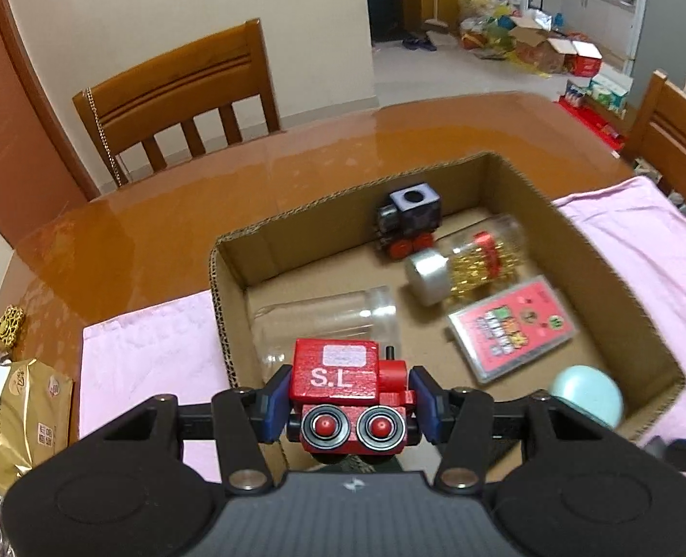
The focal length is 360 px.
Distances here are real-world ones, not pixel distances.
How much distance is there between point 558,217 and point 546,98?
428 millimetres

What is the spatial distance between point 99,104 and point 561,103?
183.3cm

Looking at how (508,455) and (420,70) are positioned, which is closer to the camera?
(508,455)

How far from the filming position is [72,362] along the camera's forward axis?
11.23 inches

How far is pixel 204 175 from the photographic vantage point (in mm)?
437

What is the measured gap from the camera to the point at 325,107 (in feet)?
6.417

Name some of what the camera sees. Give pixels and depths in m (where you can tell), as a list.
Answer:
- gold packet (24, 422)
- orange-brown table (189, 195): 0.414 m
- open cardboard box (614, 292): 0.195 m

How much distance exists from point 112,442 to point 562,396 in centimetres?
23.3

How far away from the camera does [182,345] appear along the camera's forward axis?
0.285 m

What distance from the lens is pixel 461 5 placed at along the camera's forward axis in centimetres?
262.1

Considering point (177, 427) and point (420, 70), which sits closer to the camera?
point (177, 427)

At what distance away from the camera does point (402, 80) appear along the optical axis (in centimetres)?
226.0

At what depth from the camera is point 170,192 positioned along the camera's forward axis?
0.425 meters

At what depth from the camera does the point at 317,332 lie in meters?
0.218

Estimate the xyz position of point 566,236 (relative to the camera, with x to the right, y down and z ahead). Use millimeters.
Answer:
(166, -32, 231)

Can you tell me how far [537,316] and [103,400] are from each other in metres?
0.365

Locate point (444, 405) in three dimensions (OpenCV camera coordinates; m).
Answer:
(0.032, 0.040, 0.105)

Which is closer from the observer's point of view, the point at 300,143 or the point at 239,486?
the point at 239,486
